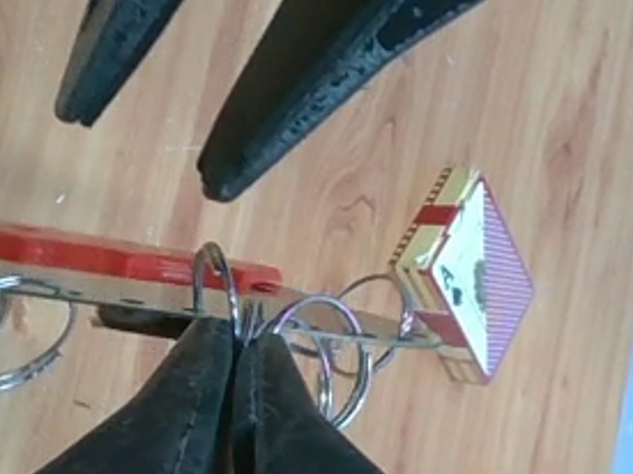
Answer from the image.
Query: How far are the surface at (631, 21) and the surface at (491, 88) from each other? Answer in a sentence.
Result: It comes to 18.7 centimetres.
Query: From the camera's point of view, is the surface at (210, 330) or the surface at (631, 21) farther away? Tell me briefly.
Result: Probably the surface at (631, 21).
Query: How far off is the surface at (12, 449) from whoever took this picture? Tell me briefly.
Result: Close to 31.2 centimetres.
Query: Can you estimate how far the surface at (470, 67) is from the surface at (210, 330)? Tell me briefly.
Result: Straight line: 38.9 centimetres.
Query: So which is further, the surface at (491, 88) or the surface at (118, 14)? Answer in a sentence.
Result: The farther one is the surface at (491, 88).
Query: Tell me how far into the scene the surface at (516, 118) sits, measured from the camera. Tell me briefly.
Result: About 54.8 centimetres.
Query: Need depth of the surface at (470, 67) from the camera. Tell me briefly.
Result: About 50.8 centimetres.
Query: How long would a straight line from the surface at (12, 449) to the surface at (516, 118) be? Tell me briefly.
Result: Roughly 34.1 centimetres.
